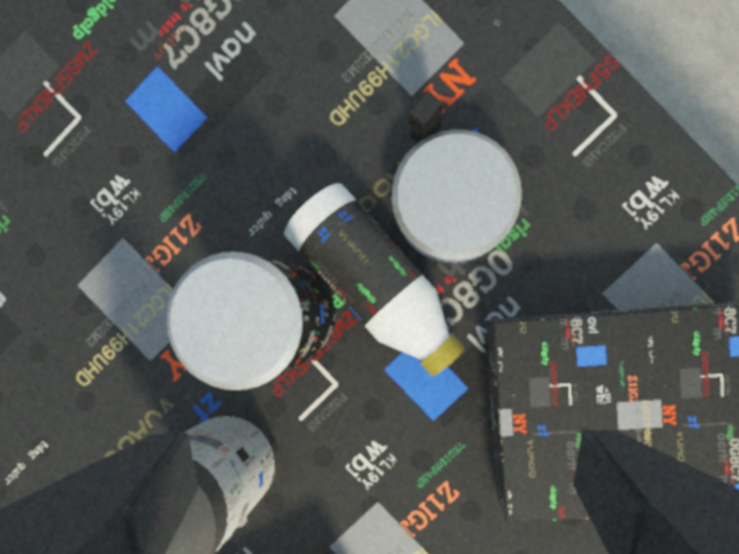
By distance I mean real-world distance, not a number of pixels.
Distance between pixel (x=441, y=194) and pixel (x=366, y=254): 2.5 in
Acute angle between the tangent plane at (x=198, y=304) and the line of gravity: 90°
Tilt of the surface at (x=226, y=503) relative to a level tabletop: 90°
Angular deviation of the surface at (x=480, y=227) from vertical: 90°
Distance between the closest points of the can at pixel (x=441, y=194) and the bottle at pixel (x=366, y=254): 0.3 in
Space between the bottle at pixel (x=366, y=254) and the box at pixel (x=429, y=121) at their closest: 2.4 in
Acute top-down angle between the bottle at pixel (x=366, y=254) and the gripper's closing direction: 49°
